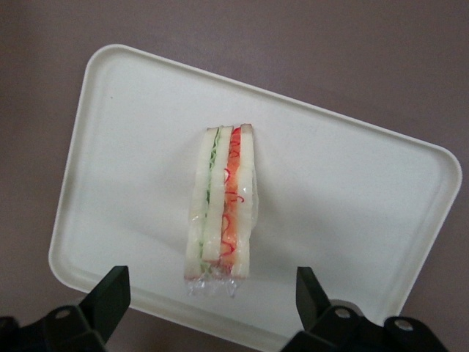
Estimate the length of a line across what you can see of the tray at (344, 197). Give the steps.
Real size ≈ 37.8 cm
Edge pixels: (67, 157), (419, 271)
Apparent size = √((419 − 67)² + (271 − 157)²) = 370 px
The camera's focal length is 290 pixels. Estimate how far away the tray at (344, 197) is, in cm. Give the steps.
Depth = focal length × real size ÷ apparent size = 290 × 37.8 ÷ 370 = 29.6 cm
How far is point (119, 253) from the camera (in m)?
0.314
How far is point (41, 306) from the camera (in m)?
0.334
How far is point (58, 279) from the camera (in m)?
0.327
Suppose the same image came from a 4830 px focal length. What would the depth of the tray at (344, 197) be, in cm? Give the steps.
Depth = focal length × real size ÷ apparent size = 4830 × 37.8 ÷ 370 = 493.4 cm
